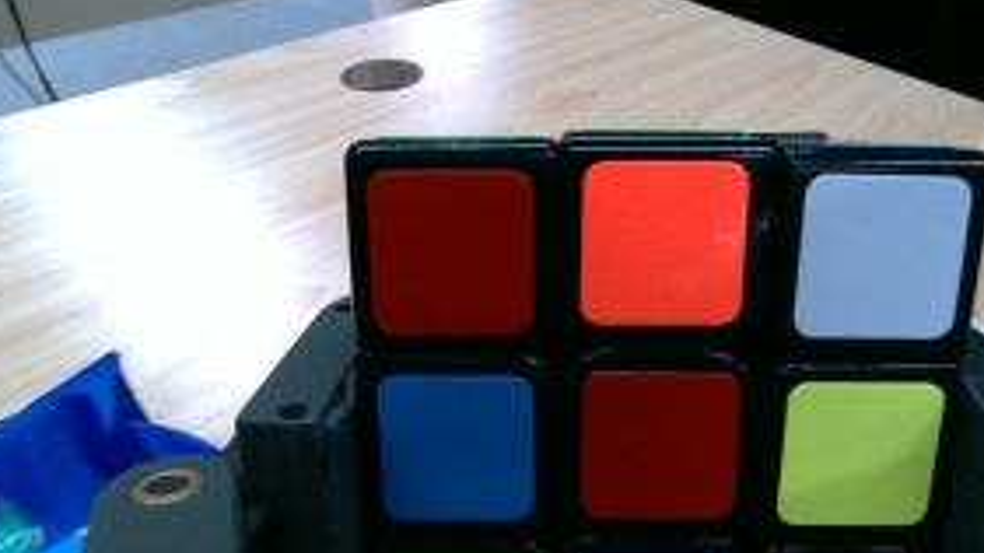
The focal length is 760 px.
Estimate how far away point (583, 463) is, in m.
0.08
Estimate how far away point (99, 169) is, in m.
0.37
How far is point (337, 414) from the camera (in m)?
0.07
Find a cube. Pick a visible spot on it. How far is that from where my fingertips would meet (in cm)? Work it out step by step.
Where the fingertips would meet: at (617, 342), depth ≈ 11.2 cm
Cube: at (667, 435), depth ≈ 7.6 cm
Forward = object depth - fingertip depth = 7.6 - 11.2 = -3.6 cm
Right of the fingertips ≈ 0.2 cm
Down from the fingertips ≈ 0.9 cm
Straight-line distance = sqrt(forward^2 + right^2 + down^2) = sqrt((-3.6)^2 + 0.2^2 + 0.9^2) = 3.7 cm
